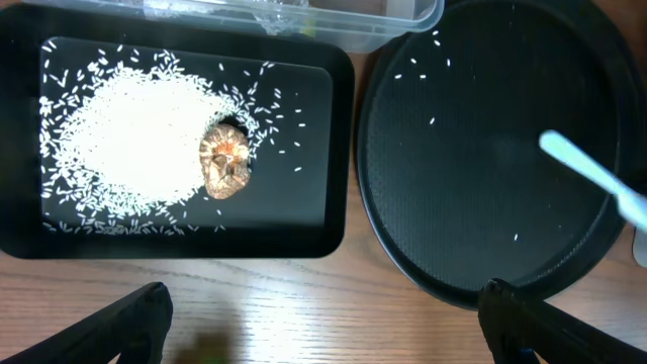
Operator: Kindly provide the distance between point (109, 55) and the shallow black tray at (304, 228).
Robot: 230 mm
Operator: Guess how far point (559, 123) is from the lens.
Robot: 380 mm
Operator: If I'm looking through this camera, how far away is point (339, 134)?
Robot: 318 mm
